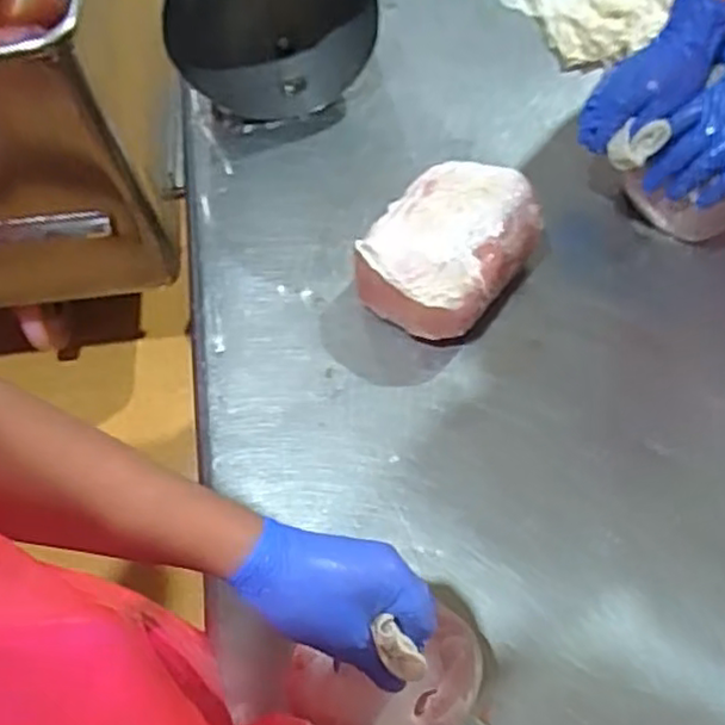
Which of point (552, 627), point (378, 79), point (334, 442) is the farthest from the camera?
point (378, 79)

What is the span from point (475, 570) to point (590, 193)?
41.7 centimetres

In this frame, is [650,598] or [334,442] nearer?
[650,598]

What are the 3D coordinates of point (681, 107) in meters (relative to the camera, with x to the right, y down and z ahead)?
(0.281, -0.210, 0.740)

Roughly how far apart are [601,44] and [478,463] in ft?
1.72

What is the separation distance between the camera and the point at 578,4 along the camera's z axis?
98.2 cm

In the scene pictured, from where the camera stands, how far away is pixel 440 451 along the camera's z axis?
719 mm

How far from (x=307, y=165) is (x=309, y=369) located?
0.26 metres

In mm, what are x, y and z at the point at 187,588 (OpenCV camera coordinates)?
(-205, 271, 891)

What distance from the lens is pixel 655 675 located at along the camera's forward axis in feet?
1.96

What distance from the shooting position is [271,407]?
2.487 ft

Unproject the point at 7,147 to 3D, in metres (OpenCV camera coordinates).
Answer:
(-0.584, -0.333, 1.420)

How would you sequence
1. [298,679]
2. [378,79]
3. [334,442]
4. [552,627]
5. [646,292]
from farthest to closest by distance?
[378,79] > [646,292] > [334,442] > [552,627] > [298,679]

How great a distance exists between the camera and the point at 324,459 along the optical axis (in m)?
0.72

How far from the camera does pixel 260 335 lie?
80.5 cm

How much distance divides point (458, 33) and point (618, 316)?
42.4 centimetres

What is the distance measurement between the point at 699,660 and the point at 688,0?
22.61 inches

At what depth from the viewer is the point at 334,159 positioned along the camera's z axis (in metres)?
0.92

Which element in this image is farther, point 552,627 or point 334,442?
point 334,442

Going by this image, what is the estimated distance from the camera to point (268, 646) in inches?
26.25

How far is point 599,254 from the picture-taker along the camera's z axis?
2.711ft

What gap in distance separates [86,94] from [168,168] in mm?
242
